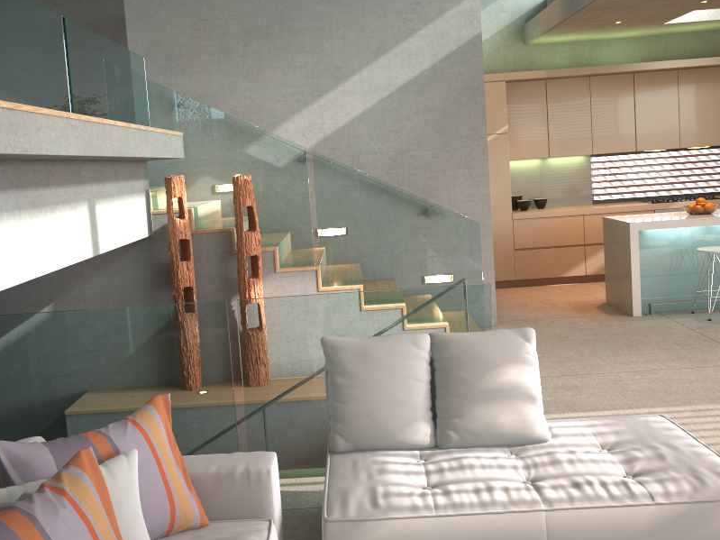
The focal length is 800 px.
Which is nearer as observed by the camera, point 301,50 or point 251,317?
point 251,317

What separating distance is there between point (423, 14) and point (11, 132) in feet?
16.8

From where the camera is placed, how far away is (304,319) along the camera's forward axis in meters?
4.18

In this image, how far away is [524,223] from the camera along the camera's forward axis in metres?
9.64

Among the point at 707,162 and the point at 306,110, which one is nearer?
the point at 306,110

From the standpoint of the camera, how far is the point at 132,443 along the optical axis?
270cm

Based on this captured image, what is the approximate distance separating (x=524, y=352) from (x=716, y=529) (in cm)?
100

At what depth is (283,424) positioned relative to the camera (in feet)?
13.9

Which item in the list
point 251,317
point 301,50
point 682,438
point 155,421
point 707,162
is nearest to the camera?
point 155,421

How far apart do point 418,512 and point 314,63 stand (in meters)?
5.31

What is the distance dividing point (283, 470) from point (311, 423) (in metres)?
0.30

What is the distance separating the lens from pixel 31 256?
3.78 metres

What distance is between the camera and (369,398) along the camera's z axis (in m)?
3.47

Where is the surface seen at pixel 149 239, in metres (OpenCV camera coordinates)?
(-1.65, -0.24, 6.15)

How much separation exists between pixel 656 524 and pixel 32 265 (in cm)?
291

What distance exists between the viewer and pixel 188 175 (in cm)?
617

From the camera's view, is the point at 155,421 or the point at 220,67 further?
the point at 220,67

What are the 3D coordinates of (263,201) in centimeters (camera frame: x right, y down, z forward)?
(-76, -54, 620)

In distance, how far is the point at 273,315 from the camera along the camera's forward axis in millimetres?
4171

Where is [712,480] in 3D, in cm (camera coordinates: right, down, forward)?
(128, 76, 300)

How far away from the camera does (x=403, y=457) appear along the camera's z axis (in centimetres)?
345

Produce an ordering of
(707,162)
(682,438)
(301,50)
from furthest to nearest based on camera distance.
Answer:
(707,162)
(301,50)
(682,438)

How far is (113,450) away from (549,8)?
7.54 m
